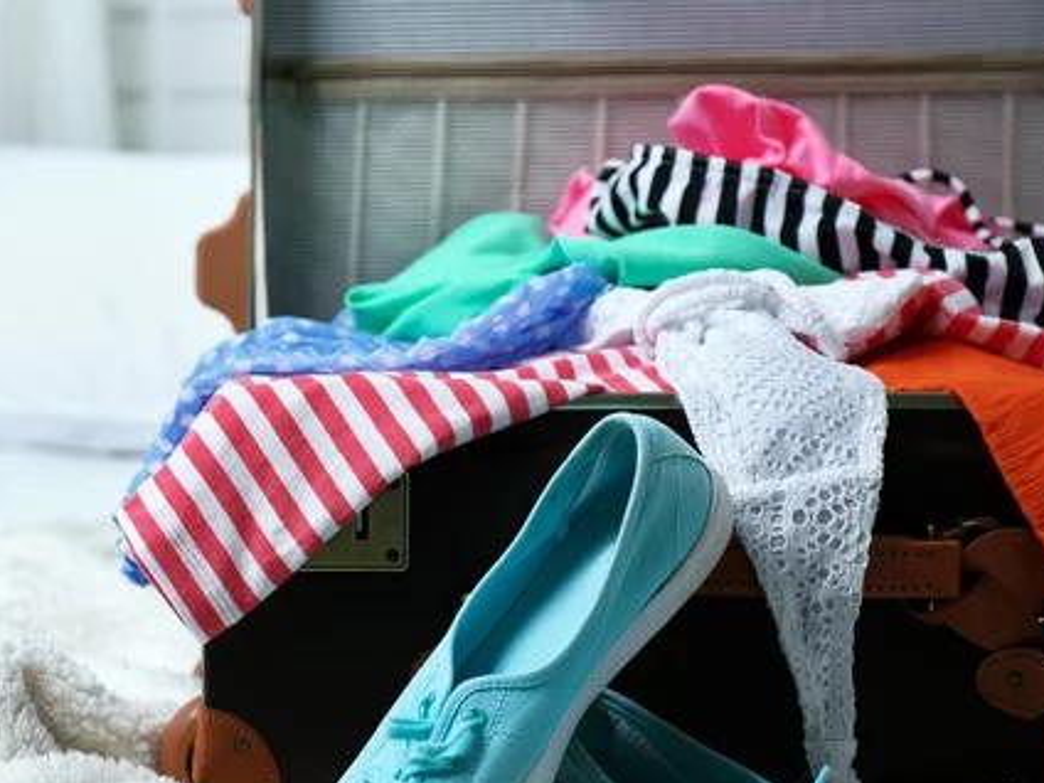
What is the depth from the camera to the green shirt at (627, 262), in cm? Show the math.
Edge pixels: (350, 321), (811, 258)
Physical size across the view ≈ 31.2 cm
Apparent size = √((811 - 350)² + (321 - 258)²) = 465 px
Focal length ≈ 1610 px
Depth = focal length · physical size / apparent size = 1610 · 31.2 / 465 = 108.0 cm
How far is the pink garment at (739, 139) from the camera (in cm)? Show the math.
Edge pixels: (548, 227), (986, 244)
Physical size across the view ≈ 32.4 cm
Apparent size = √((986 - 548)² + (244 - 227)²) = 438 px
Depth = focal length · physical size / apparent size = 1610 · 32.4 / 438 = 119.1 cm
